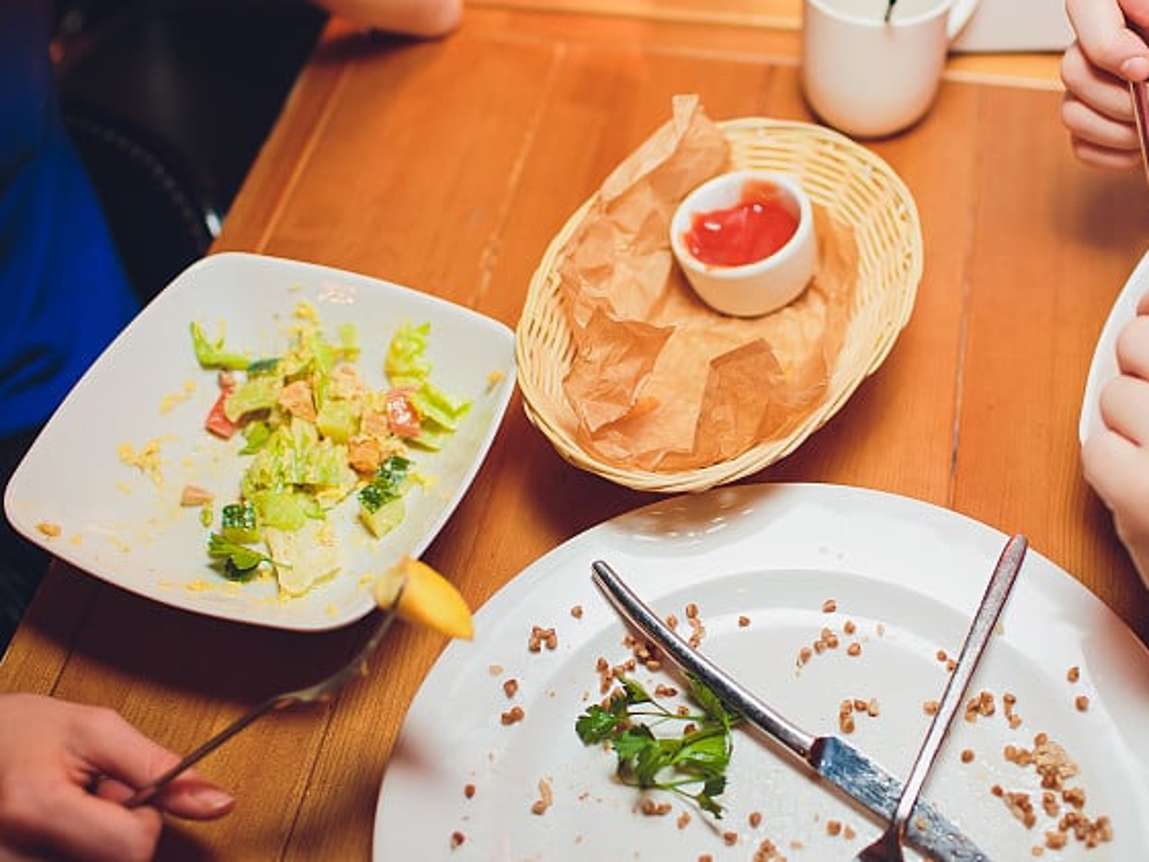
**Question:** What's the distance to the dinner knife at (840, 750) from the camera position?
1. 29 centimetres 2. 59 centimetres
**Answer:** 2.

**Question:** I'm curious how wide the wicker basket at (869, 320) is.
1. 78 centimetres 2. 38 centimetres 3. 19 centimetres 4. 9 centimetres
**Answer:** 3.

